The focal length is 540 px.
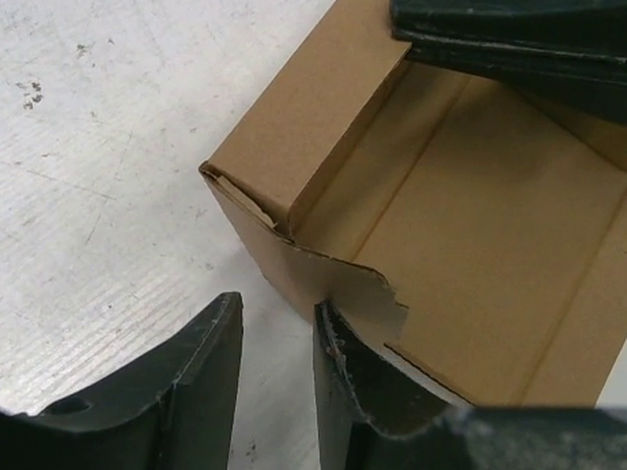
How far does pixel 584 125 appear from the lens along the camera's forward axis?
223 millimetres

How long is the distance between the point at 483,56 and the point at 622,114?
0.146ft

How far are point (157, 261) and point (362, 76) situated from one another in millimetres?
102

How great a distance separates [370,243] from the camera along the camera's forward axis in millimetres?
203

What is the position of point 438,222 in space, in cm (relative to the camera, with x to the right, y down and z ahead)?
(4.9, -0.5, 21.1)

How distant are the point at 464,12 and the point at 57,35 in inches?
6.29

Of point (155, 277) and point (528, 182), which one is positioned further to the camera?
point (528, 182)

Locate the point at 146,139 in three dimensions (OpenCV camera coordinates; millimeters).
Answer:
(-63, -36, 200)

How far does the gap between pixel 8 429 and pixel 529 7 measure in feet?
0.390

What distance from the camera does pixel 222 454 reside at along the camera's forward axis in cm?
11.6

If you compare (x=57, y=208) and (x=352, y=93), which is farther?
(x=57, y=208)

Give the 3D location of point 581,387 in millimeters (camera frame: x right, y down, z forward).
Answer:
(102, 58, 205)

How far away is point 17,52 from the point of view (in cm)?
19.8

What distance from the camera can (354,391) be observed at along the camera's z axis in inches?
3.22

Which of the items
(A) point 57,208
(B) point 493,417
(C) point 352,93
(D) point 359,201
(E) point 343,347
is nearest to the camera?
(B) point 493,417

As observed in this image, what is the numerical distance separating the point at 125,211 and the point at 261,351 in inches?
2.75

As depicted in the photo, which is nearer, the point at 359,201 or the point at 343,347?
the point at 343,347

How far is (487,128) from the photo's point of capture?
0.732ft

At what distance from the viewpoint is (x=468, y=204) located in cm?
21.5

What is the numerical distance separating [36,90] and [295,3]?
0.371 feet

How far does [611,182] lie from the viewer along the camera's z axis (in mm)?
228

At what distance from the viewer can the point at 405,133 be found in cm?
21.5

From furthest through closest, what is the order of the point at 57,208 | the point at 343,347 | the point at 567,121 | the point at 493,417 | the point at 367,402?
the point at 567,121, the point at 57,208, the point at 343,347, the point at 367,402, the point at 493,417
